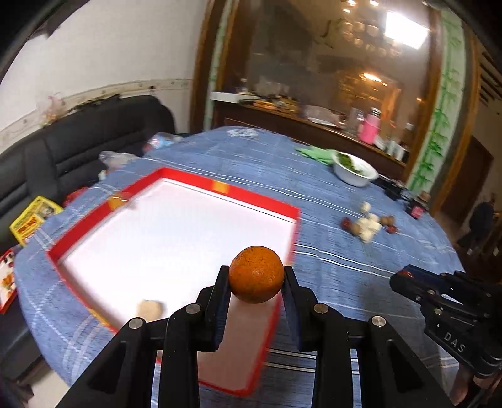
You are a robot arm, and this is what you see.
Query: To back away from the red-rimmed tray at (x=161, y=247), should the gripper move toward the right or left side of the image?
a) left b) right
Result: b) right
Query: Would rotating the camera to the left push the red-rimmed tray at (x=161, y=247) further from the centre of view?
a) no b) yes
Result: a) no
